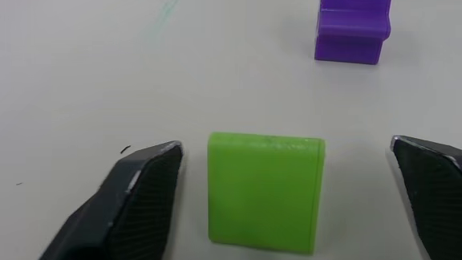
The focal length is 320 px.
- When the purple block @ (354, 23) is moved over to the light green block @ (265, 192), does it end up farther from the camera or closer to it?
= closer
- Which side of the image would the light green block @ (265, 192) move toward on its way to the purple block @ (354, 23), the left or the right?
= right
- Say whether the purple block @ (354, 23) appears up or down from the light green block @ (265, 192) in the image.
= up
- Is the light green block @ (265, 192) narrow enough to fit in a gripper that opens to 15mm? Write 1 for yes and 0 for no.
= 0
